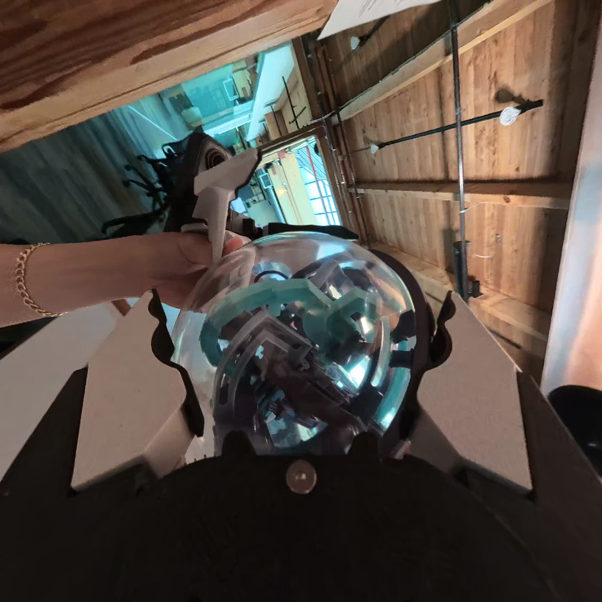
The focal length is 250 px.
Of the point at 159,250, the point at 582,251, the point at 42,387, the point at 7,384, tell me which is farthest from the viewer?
the point at 582,251

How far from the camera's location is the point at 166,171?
117.44 inches

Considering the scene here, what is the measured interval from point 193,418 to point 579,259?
5.608 feet

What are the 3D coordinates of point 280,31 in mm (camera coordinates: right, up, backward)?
(-45, 581, -544)

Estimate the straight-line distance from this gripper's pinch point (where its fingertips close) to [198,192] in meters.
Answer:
0.09

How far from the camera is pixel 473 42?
6.463 ft

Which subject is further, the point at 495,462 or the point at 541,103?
the point at 541,103

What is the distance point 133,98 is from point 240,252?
69.2 centimetres

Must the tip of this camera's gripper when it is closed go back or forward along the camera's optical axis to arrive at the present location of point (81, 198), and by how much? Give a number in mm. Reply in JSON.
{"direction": "forward", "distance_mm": 1795}

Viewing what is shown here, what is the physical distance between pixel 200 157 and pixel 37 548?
0.27 metres

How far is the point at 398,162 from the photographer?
3.81m

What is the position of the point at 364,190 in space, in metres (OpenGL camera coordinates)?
(1.151, 2.009, -4.579)

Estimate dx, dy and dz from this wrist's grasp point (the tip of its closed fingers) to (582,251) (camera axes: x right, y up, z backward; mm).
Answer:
(1274, 209, -991)

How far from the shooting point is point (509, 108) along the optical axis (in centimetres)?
192.9

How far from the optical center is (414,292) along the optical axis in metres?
0.13

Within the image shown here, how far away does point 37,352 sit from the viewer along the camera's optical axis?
412 millimetres

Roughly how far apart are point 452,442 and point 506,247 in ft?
11.26

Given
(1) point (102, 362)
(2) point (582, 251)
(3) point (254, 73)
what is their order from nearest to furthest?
(1) point (102, 362), (2) point (582, 251), (3) point (254, 73)

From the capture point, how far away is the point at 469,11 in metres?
2.09

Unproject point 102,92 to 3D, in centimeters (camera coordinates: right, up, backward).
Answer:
(-38.7, 40.9, -49.4)

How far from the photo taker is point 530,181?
2202 mm

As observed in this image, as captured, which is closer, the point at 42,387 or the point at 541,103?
the point at 42,387

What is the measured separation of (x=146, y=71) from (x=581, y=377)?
2809mm

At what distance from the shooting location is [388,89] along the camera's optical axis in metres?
2.97

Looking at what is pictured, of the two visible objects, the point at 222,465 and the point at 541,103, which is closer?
the point at 222,465

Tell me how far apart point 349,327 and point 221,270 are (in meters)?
0.08

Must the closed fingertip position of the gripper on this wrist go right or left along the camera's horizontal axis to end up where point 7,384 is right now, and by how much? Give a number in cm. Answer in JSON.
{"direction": "left", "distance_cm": 41.3}
